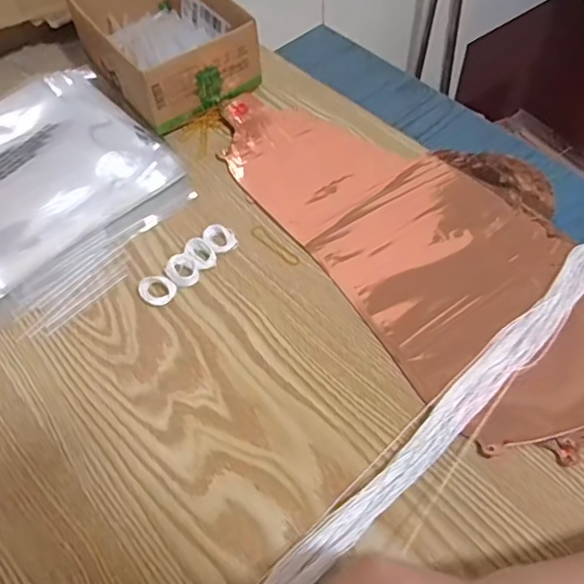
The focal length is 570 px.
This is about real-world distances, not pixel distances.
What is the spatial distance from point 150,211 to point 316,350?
200 millimetres

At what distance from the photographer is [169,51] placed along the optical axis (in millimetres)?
599

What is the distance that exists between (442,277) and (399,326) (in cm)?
5.5

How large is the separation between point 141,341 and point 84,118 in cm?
26.3

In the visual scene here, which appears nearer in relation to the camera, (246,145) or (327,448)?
(327,448)

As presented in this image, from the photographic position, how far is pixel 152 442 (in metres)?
0.391

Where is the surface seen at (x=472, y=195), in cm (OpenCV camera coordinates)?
(14.9, -8.0, 48.0)

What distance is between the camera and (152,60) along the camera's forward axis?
59.5 centimetres

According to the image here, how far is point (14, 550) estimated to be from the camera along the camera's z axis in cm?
35.7

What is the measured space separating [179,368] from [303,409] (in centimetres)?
9.7

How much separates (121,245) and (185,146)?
121 mm

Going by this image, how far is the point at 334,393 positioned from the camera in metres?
0.407

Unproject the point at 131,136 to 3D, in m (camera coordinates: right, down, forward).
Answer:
(-0.154, -0.149, 0.544)

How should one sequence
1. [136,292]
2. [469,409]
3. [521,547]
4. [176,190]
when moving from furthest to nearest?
[176,190] → [136,292] → [469,409] → [521,547]

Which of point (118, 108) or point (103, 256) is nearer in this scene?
point (103, 256)

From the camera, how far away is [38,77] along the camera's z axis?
1.981ft

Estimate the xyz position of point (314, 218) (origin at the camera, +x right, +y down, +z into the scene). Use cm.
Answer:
(1.9, -6.3, 49.1)

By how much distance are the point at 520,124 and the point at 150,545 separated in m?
0.784

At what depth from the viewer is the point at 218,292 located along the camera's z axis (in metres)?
0.457

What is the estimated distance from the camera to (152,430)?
1.297ft

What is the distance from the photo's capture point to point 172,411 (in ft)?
1.322

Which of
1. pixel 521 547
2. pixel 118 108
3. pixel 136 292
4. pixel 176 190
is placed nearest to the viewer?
pixel 521 547
